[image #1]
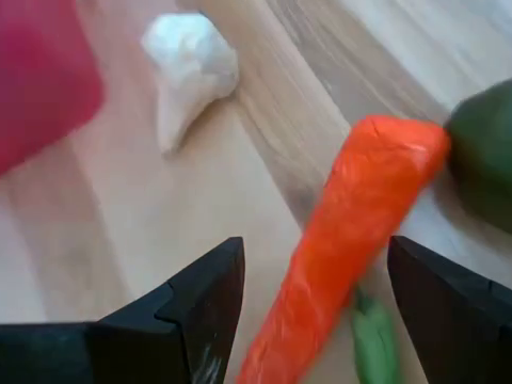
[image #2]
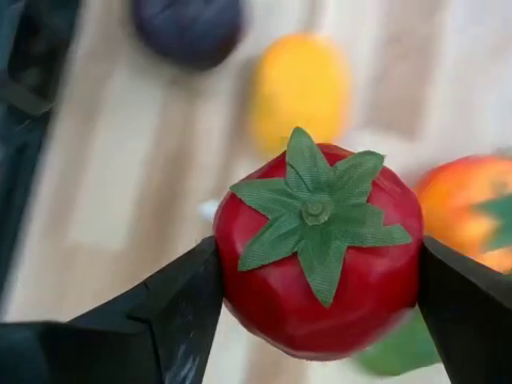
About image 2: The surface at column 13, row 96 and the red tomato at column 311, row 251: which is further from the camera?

the surface at column 13, row 96

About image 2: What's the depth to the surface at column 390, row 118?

23.0 cm

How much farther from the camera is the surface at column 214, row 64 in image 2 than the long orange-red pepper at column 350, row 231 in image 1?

7.8 cm

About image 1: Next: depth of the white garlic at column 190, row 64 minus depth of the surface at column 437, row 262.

7.3 cm

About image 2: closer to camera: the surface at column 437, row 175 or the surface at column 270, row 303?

the surface at column 270, row 303

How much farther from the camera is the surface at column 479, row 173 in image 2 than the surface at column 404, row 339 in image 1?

4.8 cm

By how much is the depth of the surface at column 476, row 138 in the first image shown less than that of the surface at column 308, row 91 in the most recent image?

6.6 cm

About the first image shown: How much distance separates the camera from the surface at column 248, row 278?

15.5 cm

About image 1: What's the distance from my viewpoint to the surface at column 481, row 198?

11.3 cm

